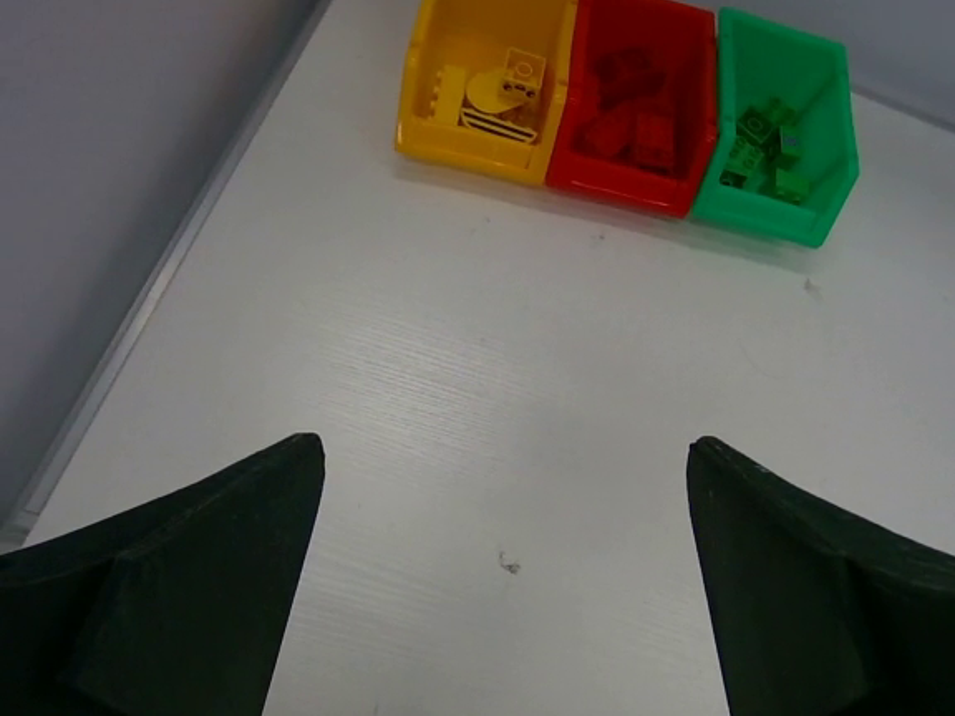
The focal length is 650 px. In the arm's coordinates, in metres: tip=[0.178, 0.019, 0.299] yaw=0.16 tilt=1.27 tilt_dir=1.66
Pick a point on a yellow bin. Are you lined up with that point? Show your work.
Yellow bin: pixel (484, 82)
Spot straight below the gripper: (420, 566)
Gap right in the image ≈ 0.025 m
Gap up in the image ≈ 0.371 m
Image right, in the arm's axes = (cos(yaw), sin(yaw)) = (cos(0.16), sin(0.16)) = (0.987, 0.159)
Image up, in the arm's axes = (-sin(yaw), cos(yaw)) = (-0.159, 0.987)
Move = gap right × image right + gap up × image up = 0.025 × (0.987, 0.159) + 0.371 × (-0.159, 0.987) = (-0.034, 0.370) m
New position = tip + move = (0.178, 0.019) + (-0.034, 0.370) = (0.144, 0.389) m
Distance to move = √((-0.034)² + 0.370²) = 0.372 m
Lined up (within 0.02 m)? 0.372 ≥ 0.02, so no
